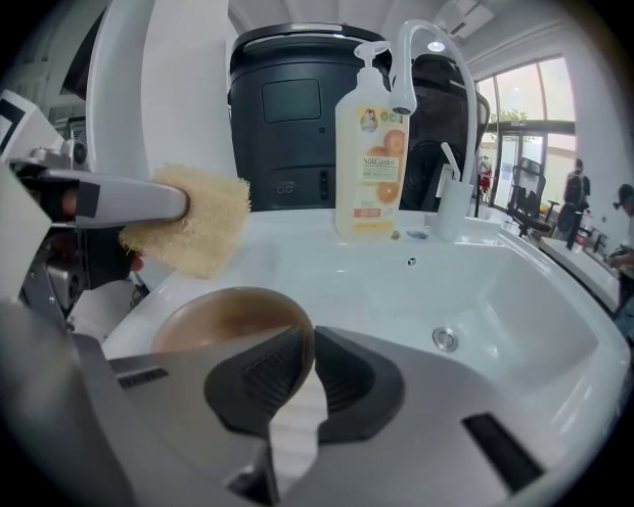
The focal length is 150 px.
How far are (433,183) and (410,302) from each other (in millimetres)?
611

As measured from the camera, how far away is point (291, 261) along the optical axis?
265mm

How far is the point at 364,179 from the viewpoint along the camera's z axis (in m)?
0.194

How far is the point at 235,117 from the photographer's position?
315mm

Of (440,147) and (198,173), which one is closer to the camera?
(198,173)

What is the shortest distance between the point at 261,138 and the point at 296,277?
0.390 m

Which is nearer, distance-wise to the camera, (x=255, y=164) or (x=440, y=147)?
(x=255, y=164)

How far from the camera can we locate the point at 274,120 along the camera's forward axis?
0.329m

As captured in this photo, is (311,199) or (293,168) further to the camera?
(311,199)

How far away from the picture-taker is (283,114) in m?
0.323

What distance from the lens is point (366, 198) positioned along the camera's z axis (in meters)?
0.210

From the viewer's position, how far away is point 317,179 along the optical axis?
0.418 metres

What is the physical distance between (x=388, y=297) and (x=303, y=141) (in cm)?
43.4

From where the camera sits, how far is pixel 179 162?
174mm

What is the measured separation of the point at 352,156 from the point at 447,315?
0.359 metres

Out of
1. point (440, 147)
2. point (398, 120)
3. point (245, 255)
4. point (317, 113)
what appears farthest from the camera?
point (440, 147)

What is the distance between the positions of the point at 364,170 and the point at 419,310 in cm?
27.9

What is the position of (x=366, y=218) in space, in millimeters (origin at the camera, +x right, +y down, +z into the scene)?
(76, -54, 227)

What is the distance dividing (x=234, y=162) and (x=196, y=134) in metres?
0.135

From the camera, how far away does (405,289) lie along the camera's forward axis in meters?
0.269

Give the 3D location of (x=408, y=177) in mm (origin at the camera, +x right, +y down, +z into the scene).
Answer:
(407, -336, 588)

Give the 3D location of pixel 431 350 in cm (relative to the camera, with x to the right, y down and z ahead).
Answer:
(21.6, 18.2, 22.7)

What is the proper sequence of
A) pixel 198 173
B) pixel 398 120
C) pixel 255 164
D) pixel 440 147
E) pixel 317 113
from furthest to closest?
pixel 440 147 > pixel 255 164 > pixel 317 113 > pixel 398 120 > pixel 198 173
